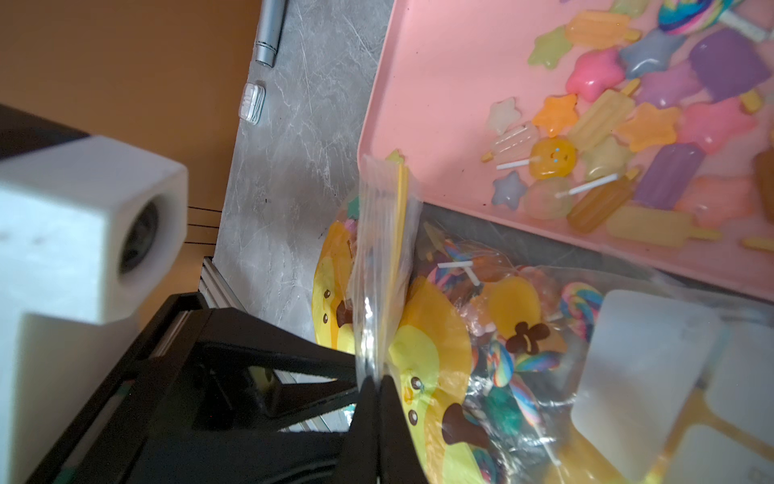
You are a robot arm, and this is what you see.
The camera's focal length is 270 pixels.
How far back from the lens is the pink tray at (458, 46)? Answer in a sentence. In camera coordinates, the pink tray has a depth of 20.5 centimeters.
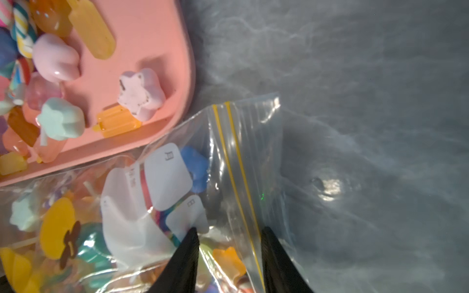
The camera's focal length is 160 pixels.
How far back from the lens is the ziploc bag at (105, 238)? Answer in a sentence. In camera coordinates, the ziploc bag has a depth of 8.5 centimeters.
